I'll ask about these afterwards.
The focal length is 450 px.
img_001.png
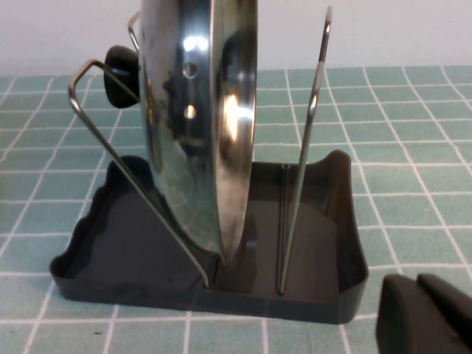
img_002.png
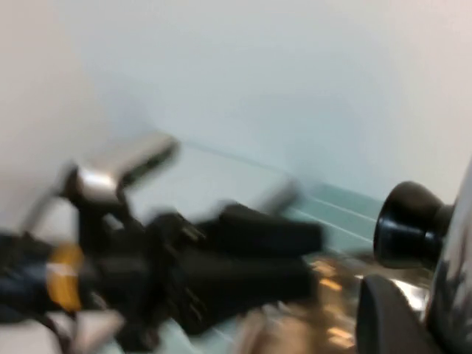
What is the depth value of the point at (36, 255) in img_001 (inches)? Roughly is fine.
approx. 13 in
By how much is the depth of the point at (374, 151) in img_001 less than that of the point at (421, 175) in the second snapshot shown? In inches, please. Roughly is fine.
8 in
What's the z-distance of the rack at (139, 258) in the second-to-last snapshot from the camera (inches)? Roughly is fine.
approx. 14 in
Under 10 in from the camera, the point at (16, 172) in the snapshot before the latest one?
no
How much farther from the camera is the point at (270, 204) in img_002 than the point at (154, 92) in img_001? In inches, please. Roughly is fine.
23 in
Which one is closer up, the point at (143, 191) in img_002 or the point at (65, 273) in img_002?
the point at (65, 273) in img_002
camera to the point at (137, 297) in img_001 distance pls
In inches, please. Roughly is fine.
approx. 12 in
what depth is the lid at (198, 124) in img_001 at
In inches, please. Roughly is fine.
approx. 7 in
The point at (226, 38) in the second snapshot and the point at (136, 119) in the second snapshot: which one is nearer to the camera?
the point at (226, 38) in the second snapshot
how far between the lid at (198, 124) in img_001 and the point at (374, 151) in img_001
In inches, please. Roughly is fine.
approx. 12 in
